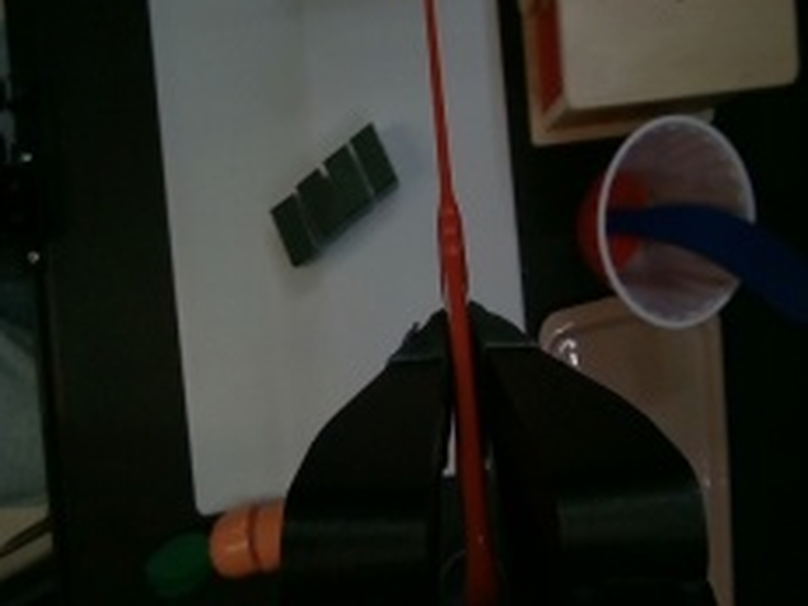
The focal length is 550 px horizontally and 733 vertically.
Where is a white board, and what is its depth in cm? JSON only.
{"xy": [264, 68], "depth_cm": 43.3}
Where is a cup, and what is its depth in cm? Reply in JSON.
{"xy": [669, 159], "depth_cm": 37.8}
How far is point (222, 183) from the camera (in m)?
0.433
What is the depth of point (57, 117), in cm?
42.8
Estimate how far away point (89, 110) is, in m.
0.429
